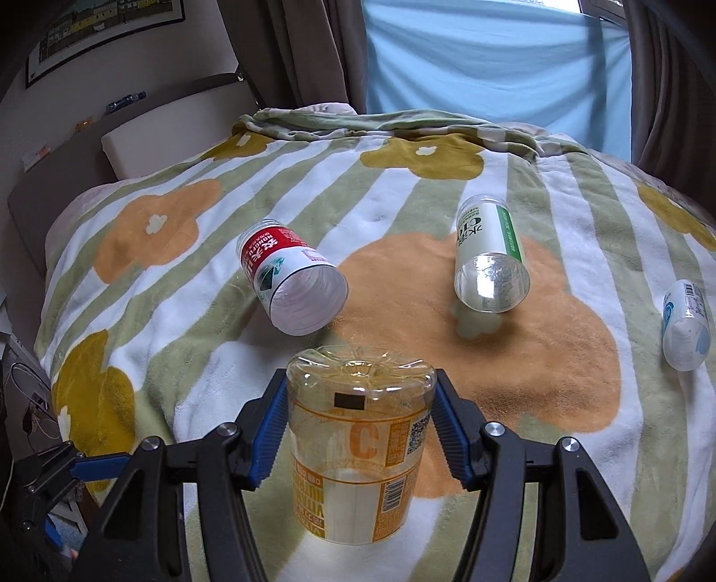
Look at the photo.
> In an upside-down mirrored copy of this picture, flipped only top to bottom, which half holds the green-label cup at (490, 264): left or right?
right
> If the camera swivels sideways, in which direction, right or left, does the green-label cup at (490, 264) get centred before it is lost?
right
